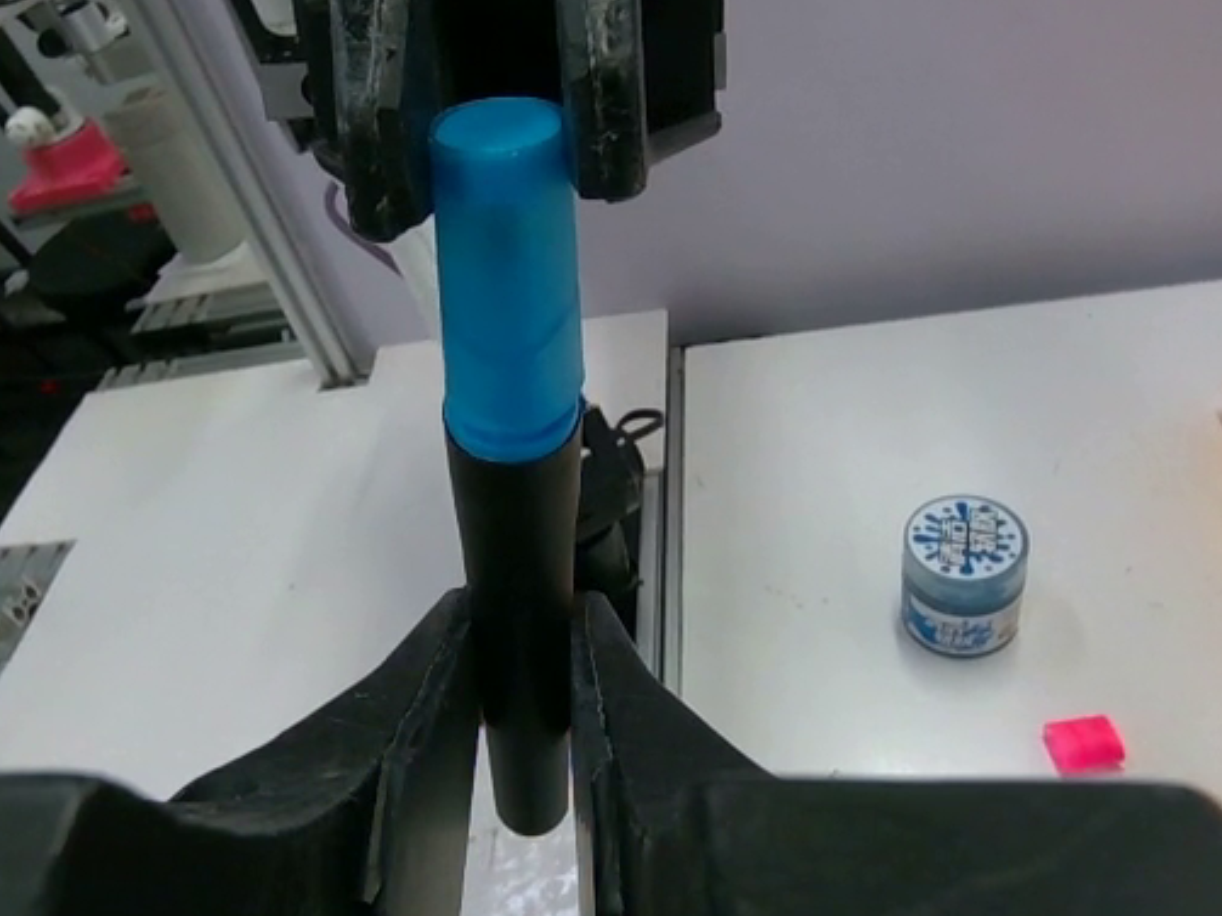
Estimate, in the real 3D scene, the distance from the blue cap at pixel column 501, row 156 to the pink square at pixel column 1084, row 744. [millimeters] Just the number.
506
